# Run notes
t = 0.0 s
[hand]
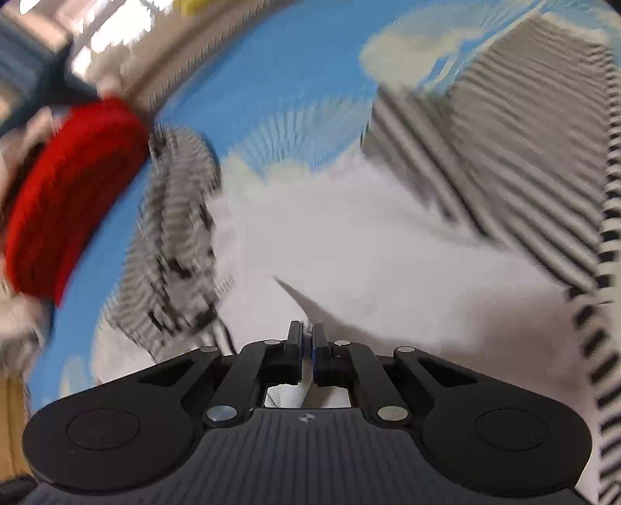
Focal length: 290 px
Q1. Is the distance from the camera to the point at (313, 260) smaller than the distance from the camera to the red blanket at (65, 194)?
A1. Yes

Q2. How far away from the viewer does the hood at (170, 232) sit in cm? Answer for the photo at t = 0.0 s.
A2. 31.8 centimeters

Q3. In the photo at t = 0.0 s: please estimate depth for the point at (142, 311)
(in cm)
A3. 31.4 centimeters

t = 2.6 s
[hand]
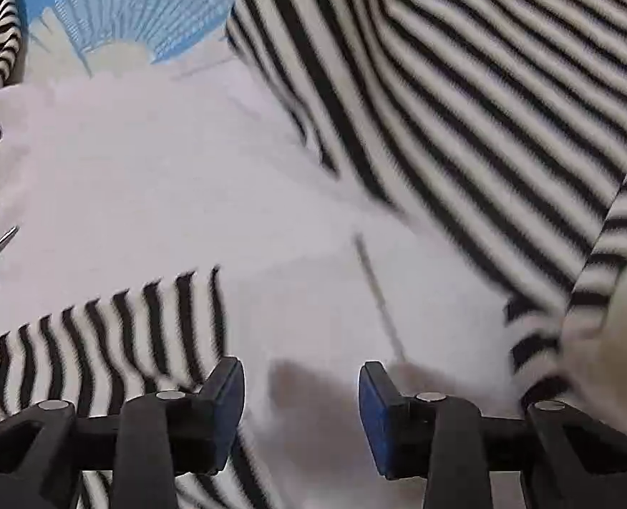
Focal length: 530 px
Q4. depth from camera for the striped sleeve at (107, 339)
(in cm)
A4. 22.7 centimeters

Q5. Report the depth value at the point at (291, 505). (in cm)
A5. 17.7 centimeters

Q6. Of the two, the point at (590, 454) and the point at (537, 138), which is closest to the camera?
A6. The point at (590, 454)

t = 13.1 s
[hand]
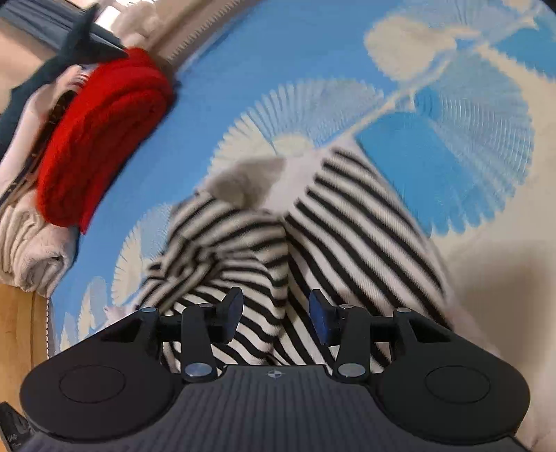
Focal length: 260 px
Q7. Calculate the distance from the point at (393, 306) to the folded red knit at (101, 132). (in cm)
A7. 70.0 centimeters

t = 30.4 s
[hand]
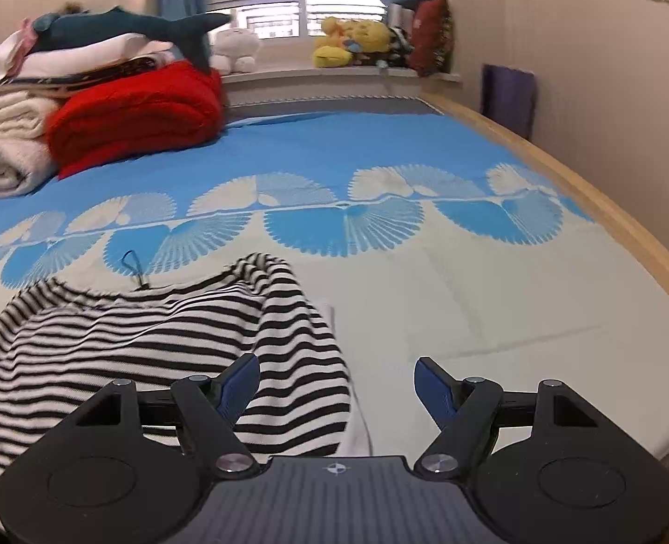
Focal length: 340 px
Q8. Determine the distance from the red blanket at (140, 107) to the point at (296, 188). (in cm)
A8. 56.6 centimeters

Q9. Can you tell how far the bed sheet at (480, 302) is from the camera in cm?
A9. 37.8 centimeters

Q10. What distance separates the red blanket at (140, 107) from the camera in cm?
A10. 77.1 centimeters

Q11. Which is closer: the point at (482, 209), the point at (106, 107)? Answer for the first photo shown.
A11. The point at (482, 209)

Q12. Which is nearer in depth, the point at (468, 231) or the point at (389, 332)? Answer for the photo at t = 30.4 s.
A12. The point at (389, 332)

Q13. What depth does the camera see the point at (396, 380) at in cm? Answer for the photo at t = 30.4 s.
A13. 30.2 centimeters

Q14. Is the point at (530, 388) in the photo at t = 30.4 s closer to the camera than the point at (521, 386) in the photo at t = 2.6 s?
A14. No

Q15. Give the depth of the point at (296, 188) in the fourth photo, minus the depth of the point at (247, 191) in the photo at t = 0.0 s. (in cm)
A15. 32.8 centimeters

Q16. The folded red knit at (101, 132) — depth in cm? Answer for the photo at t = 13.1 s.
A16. 51.1 centimeters

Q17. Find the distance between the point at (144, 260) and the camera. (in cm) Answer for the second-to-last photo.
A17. 40.5 centimeters

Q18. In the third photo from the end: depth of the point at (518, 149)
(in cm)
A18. 19.5 centimeters

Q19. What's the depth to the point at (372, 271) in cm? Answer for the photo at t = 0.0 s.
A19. 19.6 centimeters

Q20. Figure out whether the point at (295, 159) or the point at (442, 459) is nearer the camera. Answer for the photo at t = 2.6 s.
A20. The point at (442, 459)

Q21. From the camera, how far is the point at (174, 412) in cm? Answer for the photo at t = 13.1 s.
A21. 4.2 centimeters

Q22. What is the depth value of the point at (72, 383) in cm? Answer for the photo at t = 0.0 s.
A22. 41.5 centimeters

